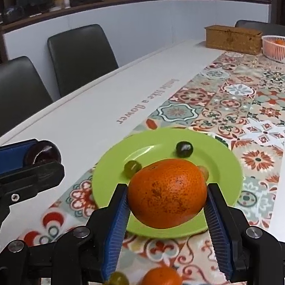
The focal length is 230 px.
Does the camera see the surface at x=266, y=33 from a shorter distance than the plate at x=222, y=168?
no
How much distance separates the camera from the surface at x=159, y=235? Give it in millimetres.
The estimated depth of the surface at x=159, y=235 from the camera is 246 millimetres.
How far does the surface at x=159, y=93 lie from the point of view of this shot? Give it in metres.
Measured from the camera, the surface at x=159, y=93 is 0.595 metres away.
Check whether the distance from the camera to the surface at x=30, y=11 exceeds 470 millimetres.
yes
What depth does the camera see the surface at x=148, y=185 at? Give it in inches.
Seen from the camera, the surface at x=148, y=185 lies at a depth of 4.2 inches.
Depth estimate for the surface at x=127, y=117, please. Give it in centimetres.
The distance from the camera to the surface at x=127, y=117 is 51.0 centimetres.
